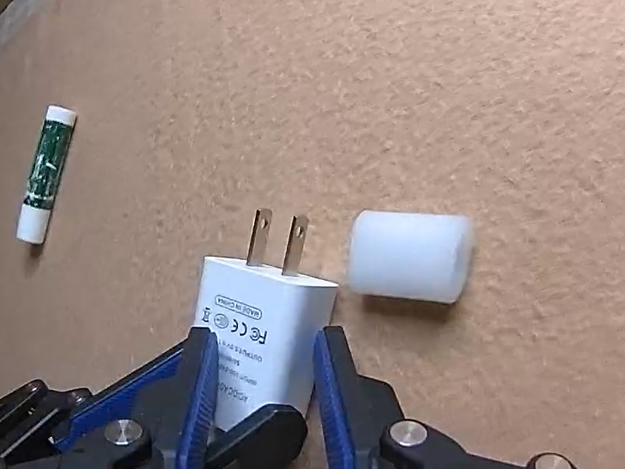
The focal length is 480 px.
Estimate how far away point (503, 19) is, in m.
0.115
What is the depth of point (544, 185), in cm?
10.5
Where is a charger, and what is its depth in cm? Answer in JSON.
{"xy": [263, 315], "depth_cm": 12.1}
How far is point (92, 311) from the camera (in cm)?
20.2
